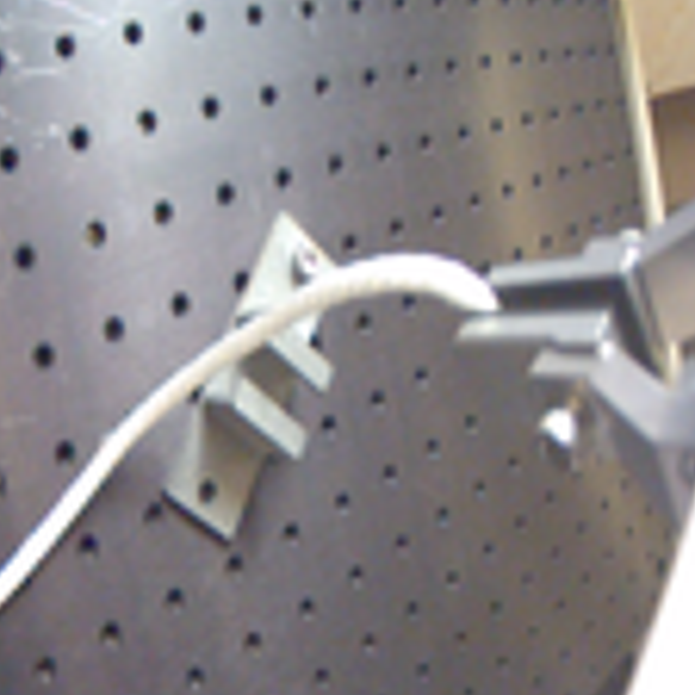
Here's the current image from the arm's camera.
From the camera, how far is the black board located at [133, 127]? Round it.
21 cm

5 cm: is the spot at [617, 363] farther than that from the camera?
yes

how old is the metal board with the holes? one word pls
Unknown

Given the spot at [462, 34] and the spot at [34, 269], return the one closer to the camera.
the spot at [34, 269]

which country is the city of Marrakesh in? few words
Morocco

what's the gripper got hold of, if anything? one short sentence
It's holding the end of a white cable.

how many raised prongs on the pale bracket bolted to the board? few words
Two prongs

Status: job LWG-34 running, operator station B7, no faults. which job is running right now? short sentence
The job running is LWG-34.

